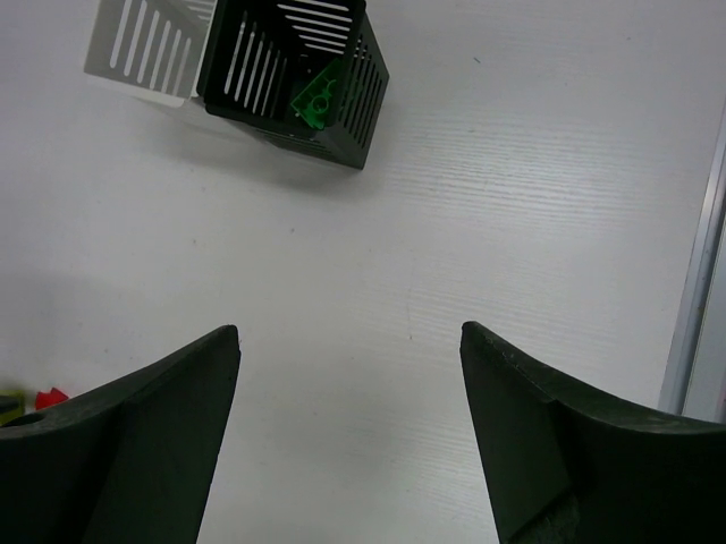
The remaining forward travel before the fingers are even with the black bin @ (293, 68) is 262 mm.
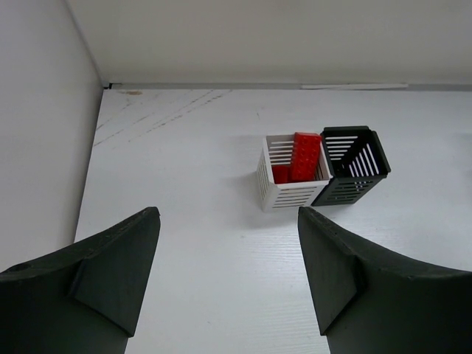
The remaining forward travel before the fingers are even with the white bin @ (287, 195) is 158 mm.
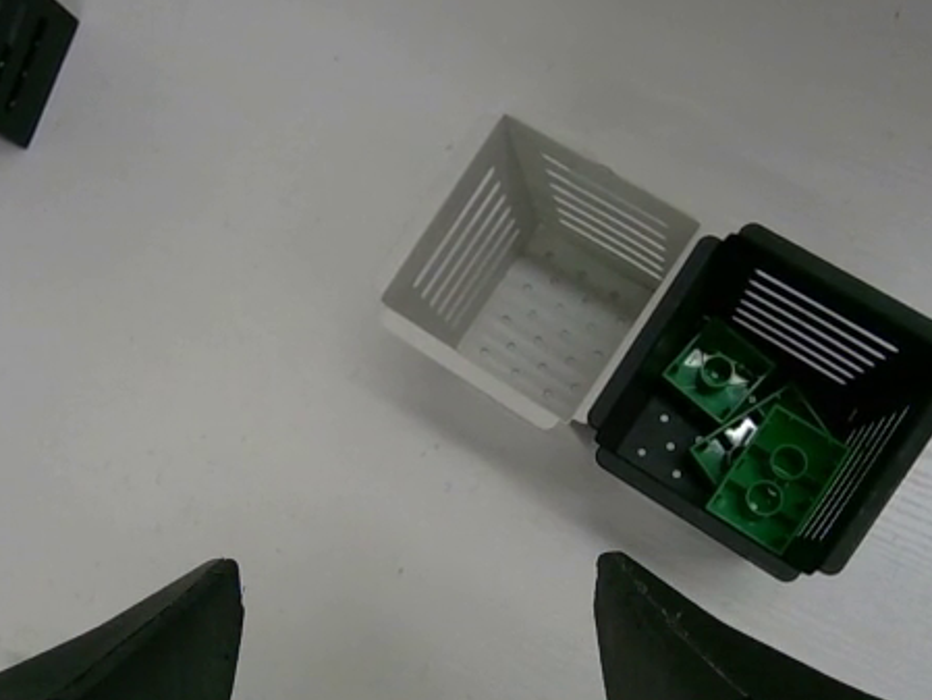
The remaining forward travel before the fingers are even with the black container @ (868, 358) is 117 mm.
